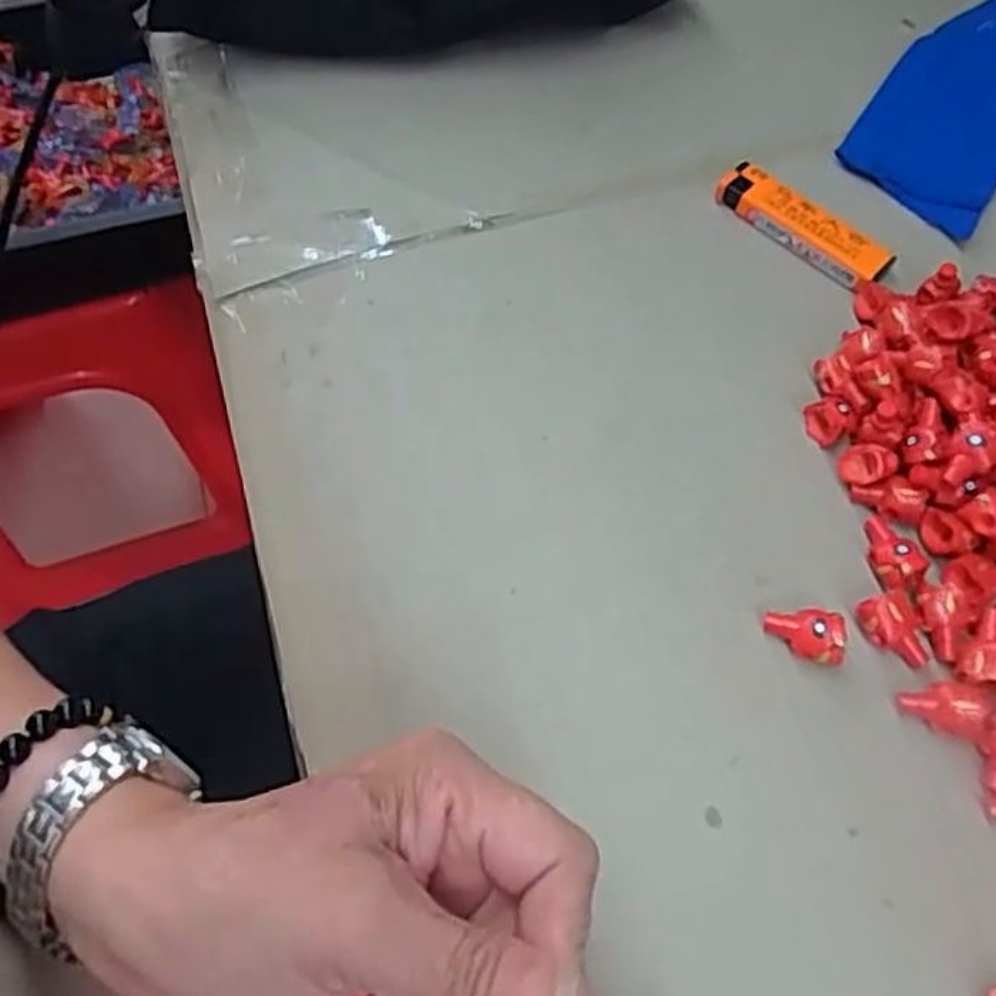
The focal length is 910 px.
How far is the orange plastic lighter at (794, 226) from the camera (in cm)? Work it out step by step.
Edge pixels: (722, 177), (880, 278)
Physical size: about 8.3 cm
Size in the image = sqrt((880 - 722)^2 + (278 - 177)^2) = 188 px
Distance from the camera = focal length * physical size / size in the image = 910 * 8.3 / 188 = 40.2 cm
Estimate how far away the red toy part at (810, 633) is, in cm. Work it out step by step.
Edge pixels: (762, 624), (848, 643)
Physical size: about 3.0 cm
Size in the image = sqrt((848 - 762)^2 + (643 - 624)^2) = 88 px
Distance from the camera = focal length * physical size / size in the image = 910 * 3.0 / 88 = 31.0 cm
